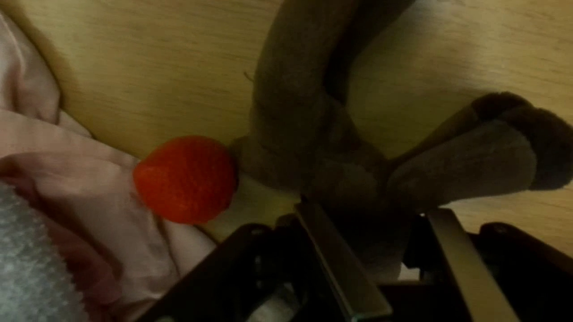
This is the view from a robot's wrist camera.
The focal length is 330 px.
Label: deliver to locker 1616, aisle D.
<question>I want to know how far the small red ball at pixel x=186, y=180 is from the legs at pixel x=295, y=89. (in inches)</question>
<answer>2.4</answer>
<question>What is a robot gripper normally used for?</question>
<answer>Grasping and moving objects.</answer>
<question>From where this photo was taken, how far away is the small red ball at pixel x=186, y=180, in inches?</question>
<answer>5.6</answer>
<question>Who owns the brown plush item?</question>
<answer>Can't tell from the photo.</answer>
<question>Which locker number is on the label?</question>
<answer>Locker 1616.</answer>
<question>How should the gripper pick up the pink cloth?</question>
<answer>Pinch a loose fold and lift it slowly so it doesn't snag.</answer>
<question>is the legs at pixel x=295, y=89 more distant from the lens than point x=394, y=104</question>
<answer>No</answer>
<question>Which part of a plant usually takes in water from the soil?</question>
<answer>The roots.</answer>
